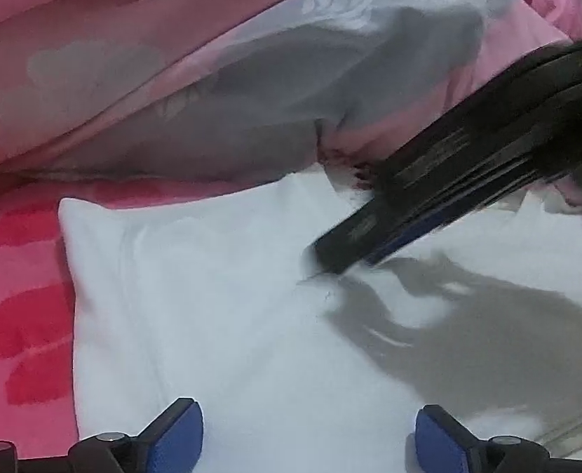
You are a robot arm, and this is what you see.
1. Estimate the distance from the camera to the point at (194, 10). Reply in plain English.
The depth at the point at (194, 10) is 28.3 cm.
2. How far from the camera would you say the point at (280, 233) is? Reply in plain English.
The camera is separated from the point at (280, 233) by 27.4 cm.
3. Which object, the point at (340, 57) or the point at (81, 26), has more distance to the camera? Reply in plain English.
Of the point at (340, 57) and the point at (81, 26), the more remote from the camera is the point at (340, 57).
